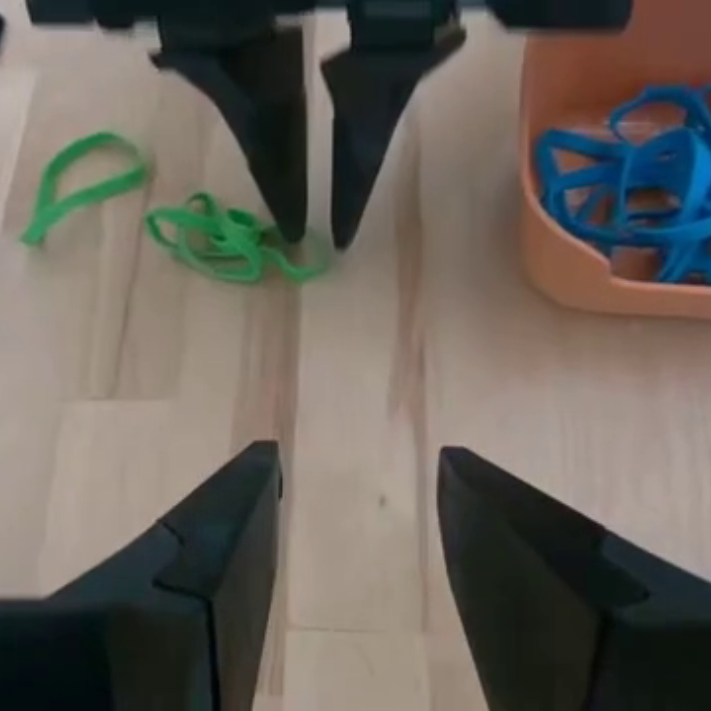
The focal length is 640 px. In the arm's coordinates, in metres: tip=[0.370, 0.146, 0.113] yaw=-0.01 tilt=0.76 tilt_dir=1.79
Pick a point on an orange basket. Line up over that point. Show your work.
Orange basket: at (694, 42)
Spot straight below the gripper: (409, 538)
Gap right in the picture ≈ 0.109 m
Gap up in the picture ≈ 0.161 m
Picture right, in the arm's axes = (cos(yaw), sin(yaw)) = (cos(-0.01), sin(-0.01)) = (1.000, -0.010)
Picture up, in the arm's axes = (-sin(yaw), cos(yaw)) = (0.010, 1.000)
Move = gap right · picture right + gap up · picture up = 0.109 · (1.000, -0.010) + 0.161 · (0.010, 1.000) = (0.111, 0.160) m
Target = tip + move = (0.370, 0.146) + (0.111, 0.160) = (0.481, 0.306) m
Length of the move = √(0.111² + 0.160²) = 0.195 m
Lined up to begin with (within 0.02 m)? 0.195 ≥ 0.02, so no
